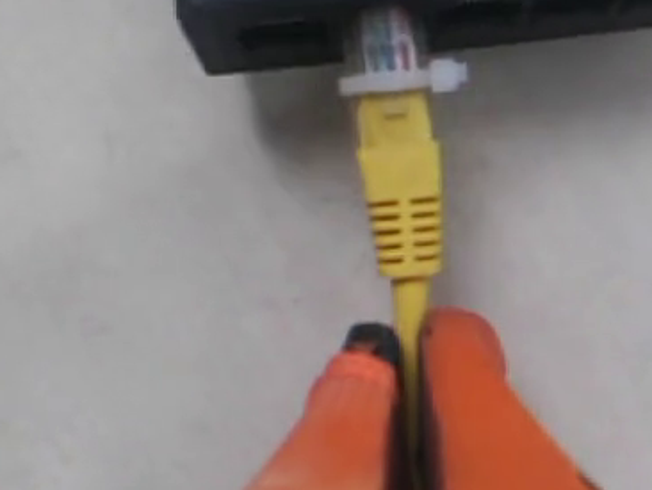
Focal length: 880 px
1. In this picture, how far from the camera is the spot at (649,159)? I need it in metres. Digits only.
0.150
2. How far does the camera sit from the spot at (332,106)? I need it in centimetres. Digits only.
15.0
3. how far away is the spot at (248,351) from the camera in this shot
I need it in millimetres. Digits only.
154
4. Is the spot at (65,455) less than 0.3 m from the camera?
yes
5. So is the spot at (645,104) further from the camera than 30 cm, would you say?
no
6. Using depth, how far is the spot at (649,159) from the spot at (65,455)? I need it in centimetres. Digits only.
11.1
